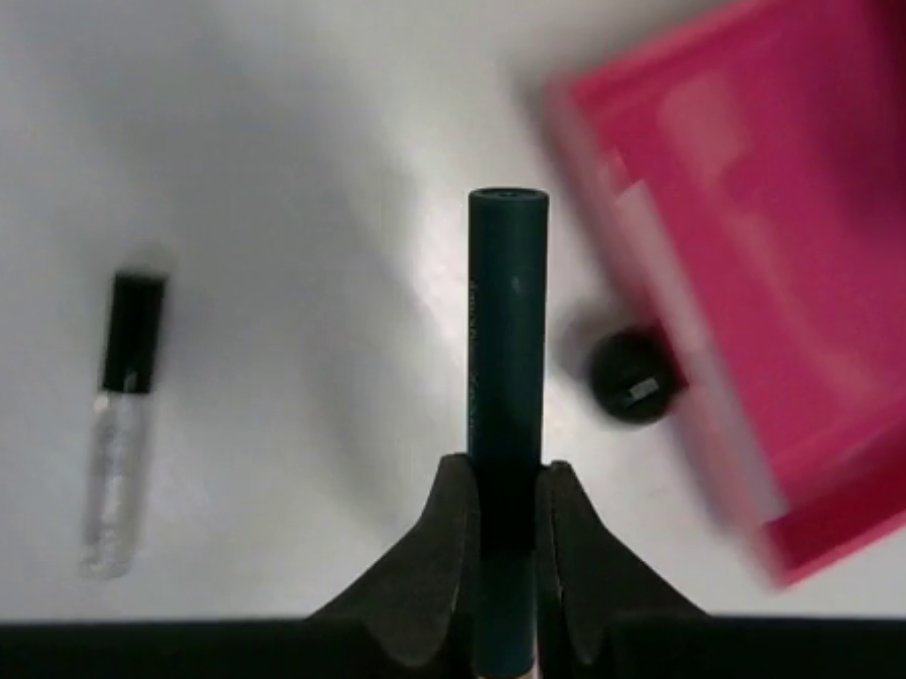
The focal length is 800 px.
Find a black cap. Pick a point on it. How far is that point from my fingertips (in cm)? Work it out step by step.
Where the fingertips would meet: pixel (510, 476), depth ≈ 14.9 cm
Black cap: pixel (138, 290), depth ≈ 21.6 cm
Ahead = object depth - fingertip depth = 21.6 - 14.9 = 6.7 cm
Right of the fingertips ≈ -10.3 cm
Down from the fingertips ≈ -4.1 cm
Straight-line distance = sqrt(ahead^2 + right^2 + down^2) = sqrt(6.7^2 + (-10.3)^2 + (-4.1)^2) = 13.0 cm
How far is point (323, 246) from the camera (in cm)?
23.5
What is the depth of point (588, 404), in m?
0.27
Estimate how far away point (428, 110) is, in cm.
23.3
